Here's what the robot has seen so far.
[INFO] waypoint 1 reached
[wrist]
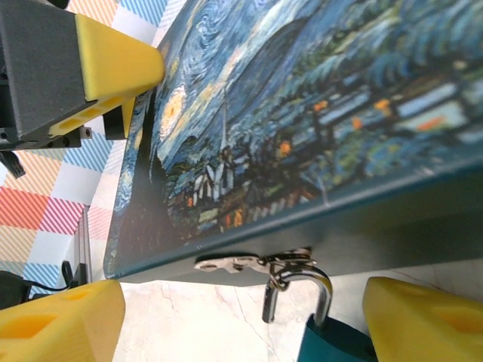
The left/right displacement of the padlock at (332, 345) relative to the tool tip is 2.7 cm right.
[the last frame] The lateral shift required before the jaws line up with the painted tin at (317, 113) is 1.3 cm right.
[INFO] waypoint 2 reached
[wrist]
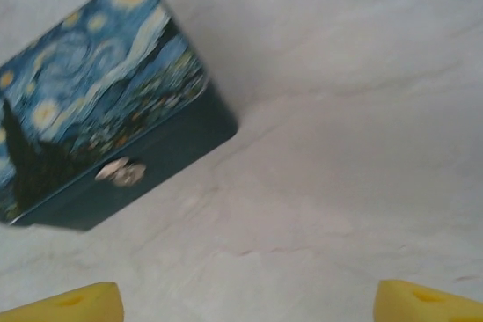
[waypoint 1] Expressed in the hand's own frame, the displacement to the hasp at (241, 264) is 0.0 cm left, 1.8 cm up and 0.7 cm back.
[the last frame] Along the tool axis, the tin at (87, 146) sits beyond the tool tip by 13.9 cm.
